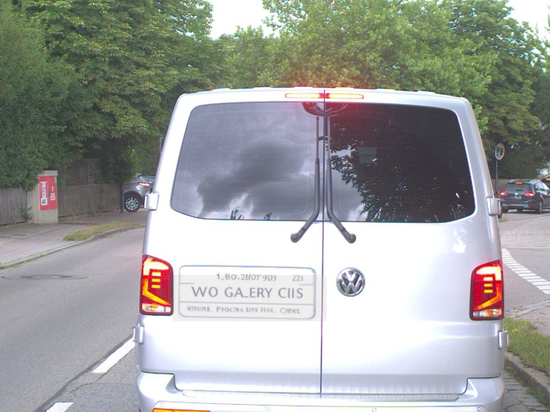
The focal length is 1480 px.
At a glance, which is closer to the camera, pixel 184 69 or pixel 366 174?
pixel 366 174

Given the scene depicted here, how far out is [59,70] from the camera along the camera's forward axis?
131 feet

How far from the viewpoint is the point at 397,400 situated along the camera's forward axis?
691cm

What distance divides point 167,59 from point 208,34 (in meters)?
1.78

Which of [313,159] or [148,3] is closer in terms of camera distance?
[313,159]

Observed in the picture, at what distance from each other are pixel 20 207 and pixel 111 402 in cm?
3077

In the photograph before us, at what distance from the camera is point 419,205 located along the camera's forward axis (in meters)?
6.93

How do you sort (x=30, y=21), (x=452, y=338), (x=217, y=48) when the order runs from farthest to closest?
(x=217, y=48) → (x=30, y=21) → (x=452, y=338)

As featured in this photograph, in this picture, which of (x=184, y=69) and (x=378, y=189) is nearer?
(x=378, y=189)

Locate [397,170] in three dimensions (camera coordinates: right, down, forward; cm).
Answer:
(58, -17, 702)

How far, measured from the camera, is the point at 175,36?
150ft

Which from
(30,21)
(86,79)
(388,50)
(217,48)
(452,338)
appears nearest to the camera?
(452,338)

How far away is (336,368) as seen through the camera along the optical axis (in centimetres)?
694

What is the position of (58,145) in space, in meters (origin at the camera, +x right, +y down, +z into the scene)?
(-6.36, -1.75, 43.69)

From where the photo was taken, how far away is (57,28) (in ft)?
146

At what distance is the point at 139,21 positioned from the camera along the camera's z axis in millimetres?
46485

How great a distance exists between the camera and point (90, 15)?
44756 mm

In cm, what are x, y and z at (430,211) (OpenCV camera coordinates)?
(73, 2, 689)

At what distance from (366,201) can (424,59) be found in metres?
70.9

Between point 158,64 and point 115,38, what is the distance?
1855mm

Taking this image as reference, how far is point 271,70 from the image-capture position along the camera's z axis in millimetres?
79875

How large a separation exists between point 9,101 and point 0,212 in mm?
3821

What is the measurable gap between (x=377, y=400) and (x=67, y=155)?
125 ft
